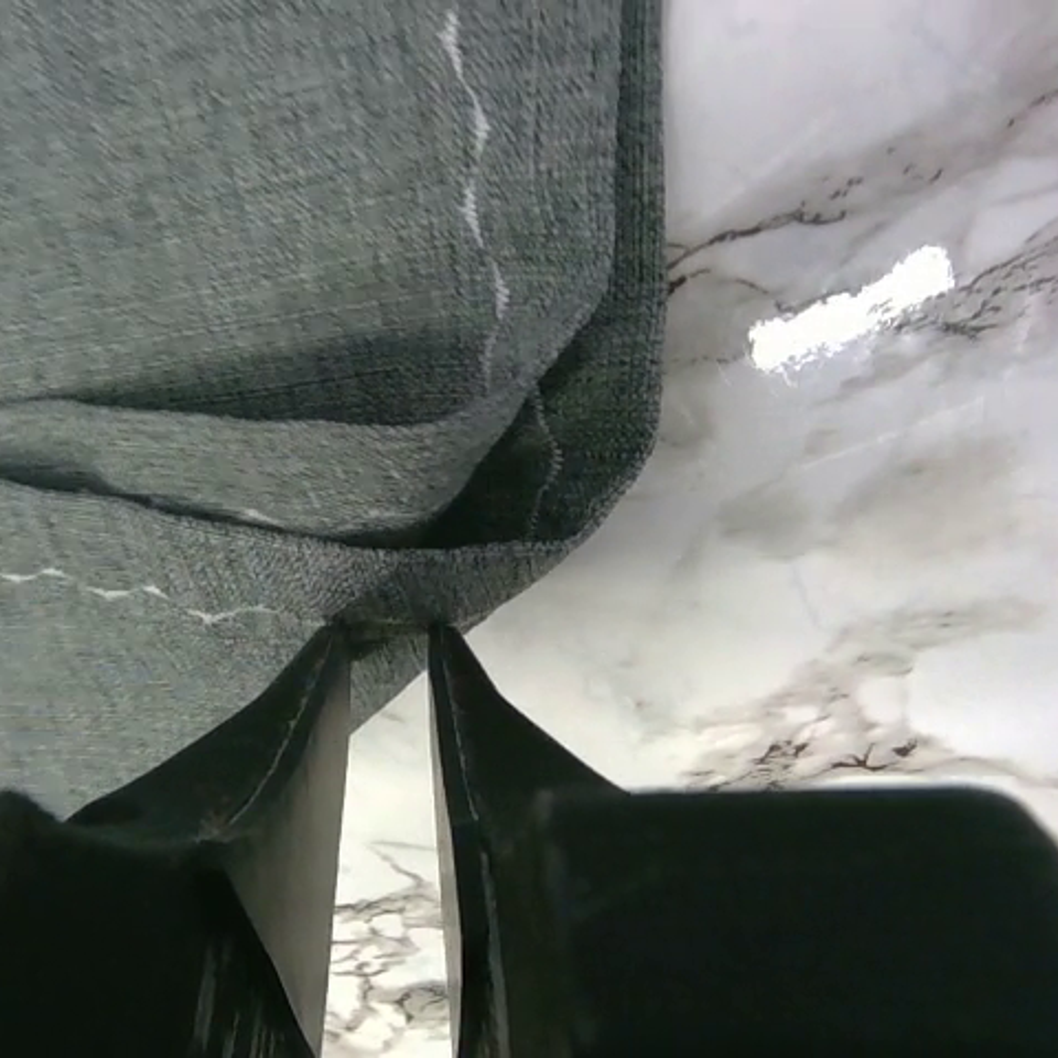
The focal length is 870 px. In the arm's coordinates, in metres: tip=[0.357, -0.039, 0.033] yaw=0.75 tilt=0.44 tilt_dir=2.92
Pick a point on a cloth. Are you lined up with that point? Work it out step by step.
Cloth: pixel (164, 336)
Spot straight below the gripper: (404, 612)
Error right in the picture ≈ -0.042 m
Error up in the picture ≈ 0.047 m
Picture right, in the arm's axes = (cos(yaw), sin(yaw)) = (cos(0.75), sin(0.75)) = (0.732, 0.682)
Picture up, in the arm's axes = (-sin(yaw), cos(yaw)) = (-0.682, 0.732)
Move = error right × picture right + error up × picture up = -0.042 × (0.732, 0.682) + 0.047 × (-0.682, 0.732) = (-0.063, 0.006) m
New position = tip + move = (0.357, -0.039) + (-0.063, 0.006) = (0.294, -0.033) m
Distance to move = √((-0.063)² + 0.006²) = 0.063 m
Lined up (within 0.02 m)? 0.063 ≥ 0.02, so no
